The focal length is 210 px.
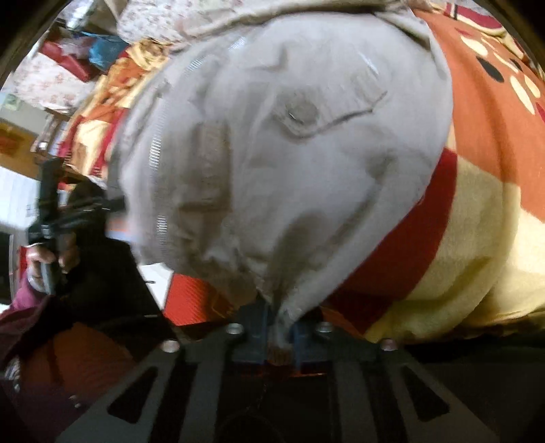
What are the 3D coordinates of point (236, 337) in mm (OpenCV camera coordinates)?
(-15, 40, 73)

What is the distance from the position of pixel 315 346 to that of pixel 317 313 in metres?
0.021

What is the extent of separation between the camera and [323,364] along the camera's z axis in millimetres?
65

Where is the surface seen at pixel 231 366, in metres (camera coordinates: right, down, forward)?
(-0.016, 0.047, 0.063)

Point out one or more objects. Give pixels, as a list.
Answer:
- blue bag (102, 48)

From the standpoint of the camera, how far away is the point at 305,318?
89 millimetres

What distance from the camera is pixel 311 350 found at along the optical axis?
2.75 inches

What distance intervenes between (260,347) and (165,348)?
0.037 m

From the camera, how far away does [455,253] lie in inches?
3.00

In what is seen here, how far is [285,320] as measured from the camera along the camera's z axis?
9.0 cm

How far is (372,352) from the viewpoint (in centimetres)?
6.4

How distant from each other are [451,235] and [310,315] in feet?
0.269

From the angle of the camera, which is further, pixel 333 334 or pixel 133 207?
pixel 133 207

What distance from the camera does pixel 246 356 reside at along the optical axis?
0.067m

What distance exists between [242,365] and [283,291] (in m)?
0.042

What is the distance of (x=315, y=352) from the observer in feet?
0.226
